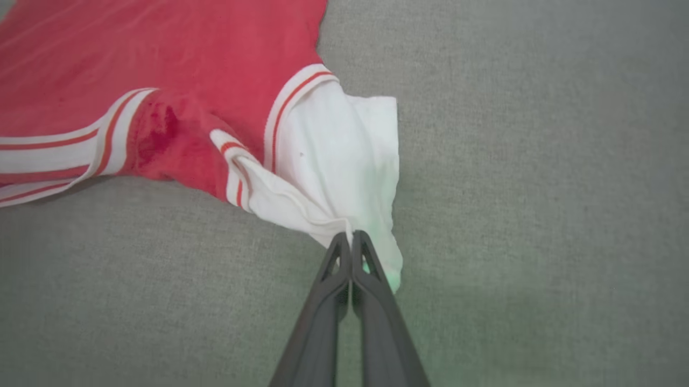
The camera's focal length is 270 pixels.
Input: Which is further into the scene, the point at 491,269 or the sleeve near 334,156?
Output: the point at 491,269
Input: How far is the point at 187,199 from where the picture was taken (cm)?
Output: around 17.6 cm
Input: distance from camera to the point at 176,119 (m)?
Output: around 0.164 m
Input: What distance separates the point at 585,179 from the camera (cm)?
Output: around 16.6 cm
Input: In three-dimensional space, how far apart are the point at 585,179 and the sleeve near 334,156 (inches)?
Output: around 6.5 in
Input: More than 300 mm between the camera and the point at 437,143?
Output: no
